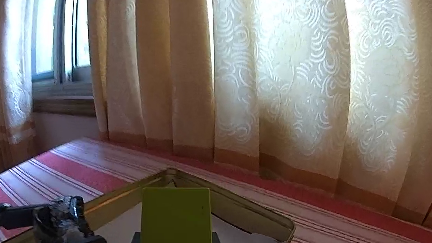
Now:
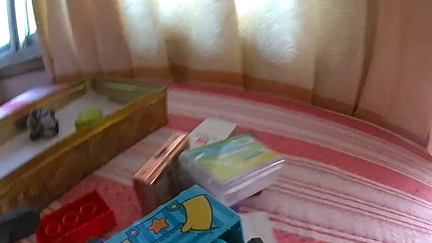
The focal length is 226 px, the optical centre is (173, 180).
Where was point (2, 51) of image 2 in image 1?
[43, 79]
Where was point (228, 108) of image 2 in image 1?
[333, 232]
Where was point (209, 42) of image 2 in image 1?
[315, 139]
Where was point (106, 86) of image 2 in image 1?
[197, 185]
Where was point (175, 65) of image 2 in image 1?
[265, 155]
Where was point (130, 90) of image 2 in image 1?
[237, 205]
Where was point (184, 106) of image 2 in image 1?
hidden
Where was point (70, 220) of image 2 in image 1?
out of view
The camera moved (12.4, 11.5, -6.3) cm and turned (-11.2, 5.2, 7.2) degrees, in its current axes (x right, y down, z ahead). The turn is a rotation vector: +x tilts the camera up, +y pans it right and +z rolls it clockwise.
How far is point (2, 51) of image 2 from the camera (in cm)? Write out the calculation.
In image 1: (43, 79)
Lens distortion: too large to triangulate
Estimated depth ~ 71.1 cm
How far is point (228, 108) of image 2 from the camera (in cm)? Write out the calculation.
In image 1: (333, 232)
Lens distortion: too large to triangulate
Estimated depth ~ 36.0 cm
